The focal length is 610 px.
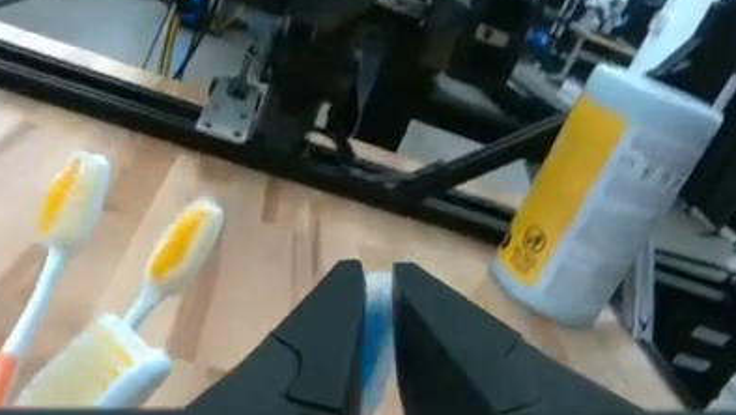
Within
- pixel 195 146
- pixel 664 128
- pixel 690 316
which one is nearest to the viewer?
pixel 664 128

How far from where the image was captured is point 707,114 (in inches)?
18.74

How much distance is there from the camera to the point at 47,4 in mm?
3200

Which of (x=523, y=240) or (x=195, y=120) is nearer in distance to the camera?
(x=523, y=240)

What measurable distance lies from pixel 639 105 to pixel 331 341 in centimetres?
46.7

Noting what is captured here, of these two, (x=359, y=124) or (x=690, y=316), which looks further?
(x=359, y=124)

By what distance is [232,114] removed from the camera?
616 mm

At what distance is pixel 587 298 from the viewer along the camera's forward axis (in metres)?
0.54

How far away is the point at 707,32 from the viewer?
0.56m

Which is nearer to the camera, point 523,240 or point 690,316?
point 523,240

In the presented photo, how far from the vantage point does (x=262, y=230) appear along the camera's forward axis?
0.50 meters

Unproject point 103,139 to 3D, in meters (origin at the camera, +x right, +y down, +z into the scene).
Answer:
(-0.237, -0.061, 0.522)

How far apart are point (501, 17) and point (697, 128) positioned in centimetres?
20.3

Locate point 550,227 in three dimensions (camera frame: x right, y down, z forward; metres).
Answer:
(0.155, 0.016, 0.534)

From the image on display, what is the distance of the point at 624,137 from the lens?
0.48 m

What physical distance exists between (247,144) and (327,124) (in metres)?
0.12

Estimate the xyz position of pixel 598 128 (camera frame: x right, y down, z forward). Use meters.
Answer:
(0.184, -0.064, 0.498)

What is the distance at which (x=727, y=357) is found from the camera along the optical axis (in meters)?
0.72

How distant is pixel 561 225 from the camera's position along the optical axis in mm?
525

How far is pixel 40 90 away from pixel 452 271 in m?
0.42

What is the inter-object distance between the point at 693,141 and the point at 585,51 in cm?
495.9

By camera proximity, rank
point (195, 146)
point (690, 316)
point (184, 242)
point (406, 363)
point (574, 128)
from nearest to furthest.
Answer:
point (406, 363) < point (184, 242) < point (574, 128) < point (195, 146) < point (690, 316)

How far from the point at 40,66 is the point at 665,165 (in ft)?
1.88
